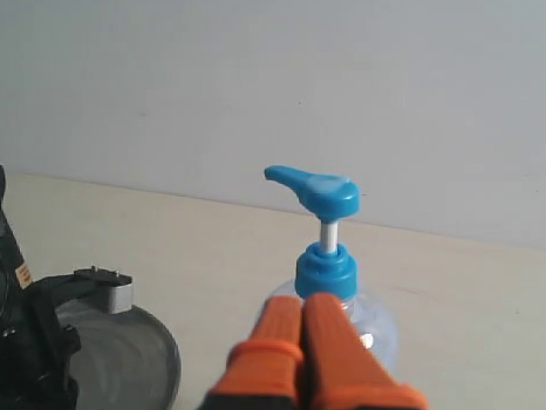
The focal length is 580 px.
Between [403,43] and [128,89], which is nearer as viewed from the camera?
[403,43]

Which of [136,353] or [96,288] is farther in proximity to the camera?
[136,353]

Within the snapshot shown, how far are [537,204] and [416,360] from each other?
27.2cm

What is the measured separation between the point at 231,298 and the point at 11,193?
1.425 ft

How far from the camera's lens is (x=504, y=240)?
73.7 cm

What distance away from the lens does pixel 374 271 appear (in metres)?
0.70

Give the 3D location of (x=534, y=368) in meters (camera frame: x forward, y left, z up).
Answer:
(0.548, -0.247, -0.154)

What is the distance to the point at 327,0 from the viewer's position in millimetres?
659

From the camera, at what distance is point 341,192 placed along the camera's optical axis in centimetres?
29.9

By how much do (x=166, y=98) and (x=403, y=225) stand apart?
368mm

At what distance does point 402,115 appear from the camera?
2.293ft

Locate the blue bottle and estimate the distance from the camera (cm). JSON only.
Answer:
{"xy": [325, 265], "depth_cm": 31.8}

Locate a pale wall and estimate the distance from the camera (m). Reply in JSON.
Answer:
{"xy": [389, 38], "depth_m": 0.657}

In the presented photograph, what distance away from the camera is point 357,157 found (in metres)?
0.75

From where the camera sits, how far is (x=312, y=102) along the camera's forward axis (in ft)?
2.40

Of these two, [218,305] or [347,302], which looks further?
[218,305]

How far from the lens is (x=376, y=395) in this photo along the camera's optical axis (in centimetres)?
8.1

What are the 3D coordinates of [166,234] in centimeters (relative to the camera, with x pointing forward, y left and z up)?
(78.7, 14.2, -4.0)

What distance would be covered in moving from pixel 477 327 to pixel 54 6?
0.67 m
